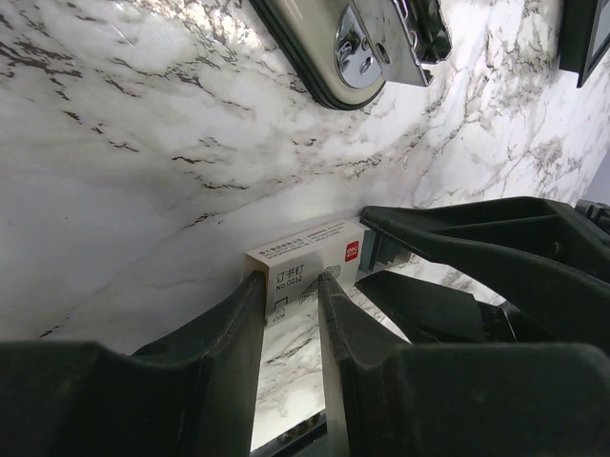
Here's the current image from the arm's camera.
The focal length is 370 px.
The actual distance between the spot at pixel (330, 38) and the small white staple box @ (305, 271) is close to 8.3 centimetres.
The distance between the lens and the spot at pixel (266, 109) is 12.1 centimetres.
In the comparison between the small white staple box @ (305, 271) and the spot at pixel (355, 202), the closer to the camera is the small white staple box @ (305, 271).
